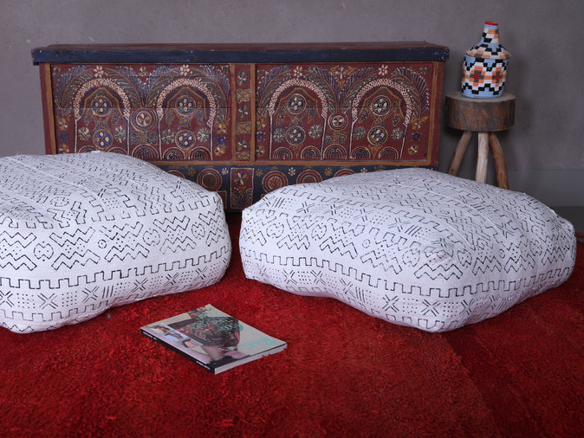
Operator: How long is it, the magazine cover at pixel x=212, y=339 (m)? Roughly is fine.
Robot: ~0.29 m
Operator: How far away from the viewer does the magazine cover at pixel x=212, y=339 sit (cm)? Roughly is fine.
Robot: ~209 cm
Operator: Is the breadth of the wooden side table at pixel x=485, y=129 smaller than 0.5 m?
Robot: yes
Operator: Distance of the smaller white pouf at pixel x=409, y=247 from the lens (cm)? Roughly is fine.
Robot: ~206 cm
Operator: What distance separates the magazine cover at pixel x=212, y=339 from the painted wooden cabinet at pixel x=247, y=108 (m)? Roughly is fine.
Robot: ~0.89 m
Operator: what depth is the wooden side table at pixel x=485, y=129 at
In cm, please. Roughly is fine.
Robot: ~280 cm
